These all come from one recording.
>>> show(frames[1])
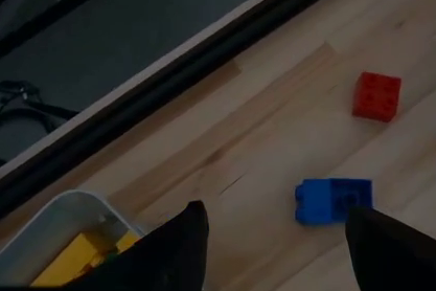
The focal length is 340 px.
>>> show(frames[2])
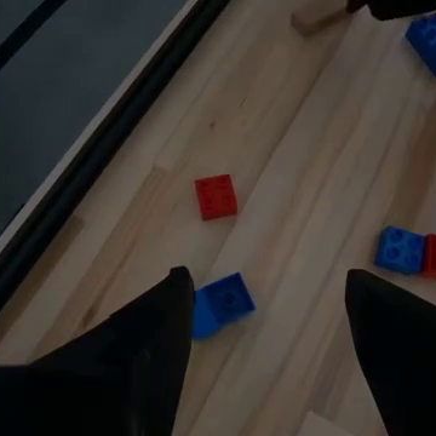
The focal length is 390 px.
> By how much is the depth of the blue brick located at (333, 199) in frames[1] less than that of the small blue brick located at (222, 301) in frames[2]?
0.052 meters
